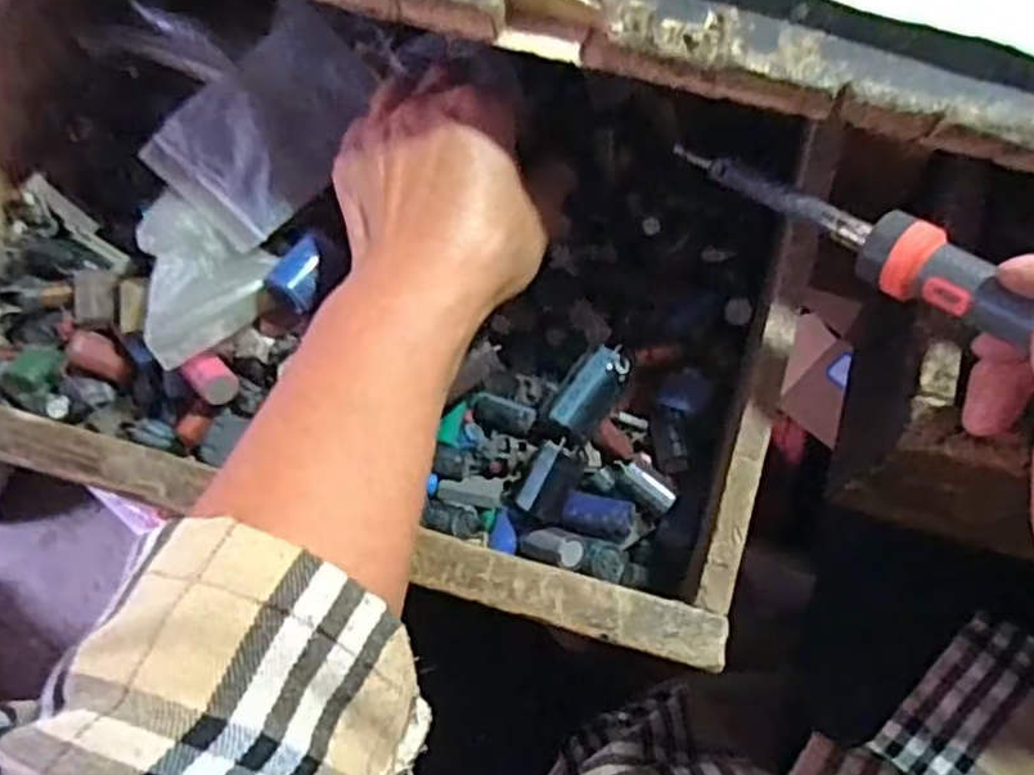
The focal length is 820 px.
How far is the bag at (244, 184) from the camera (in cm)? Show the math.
Edge pixels: (325, 16), (145, 339)
True size ≈ 16.7 cm
Apparent size = √((325 - 145)² + (339 - 16)²) = 370 px
Distance = focal length · true size / apparent size = 820 · 16.7 / 370 = 37.0 cm
